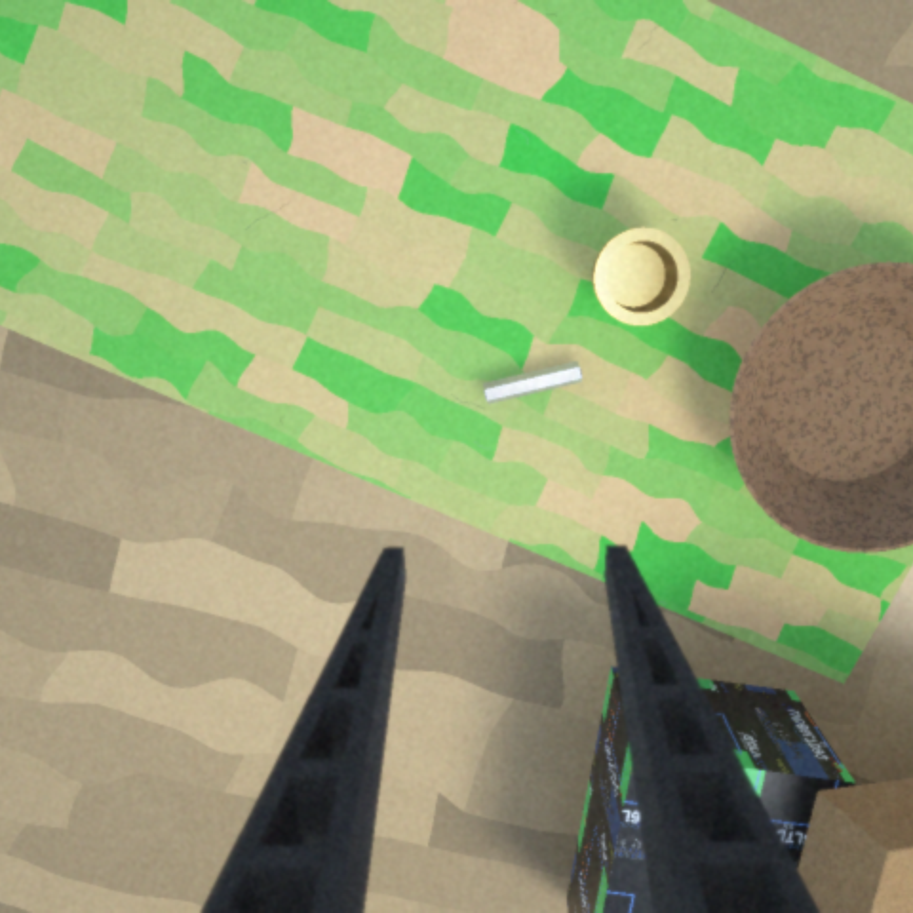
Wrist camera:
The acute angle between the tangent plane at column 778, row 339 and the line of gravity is 39°.
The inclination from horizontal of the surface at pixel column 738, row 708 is 90°.
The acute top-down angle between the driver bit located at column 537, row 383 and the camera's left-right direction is 14°.
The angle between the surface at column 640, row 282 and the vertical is 90°.
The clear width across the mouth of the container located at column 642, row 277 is 2.8 cm.
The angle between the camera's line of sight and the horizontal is 77°.
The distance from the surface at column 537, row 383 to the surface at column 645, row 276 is 6.3 cm.
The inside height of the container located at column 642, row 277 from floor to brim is 2.2 cm.
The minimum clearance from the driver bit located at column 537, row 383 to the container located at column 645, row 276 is 2.5 cm.
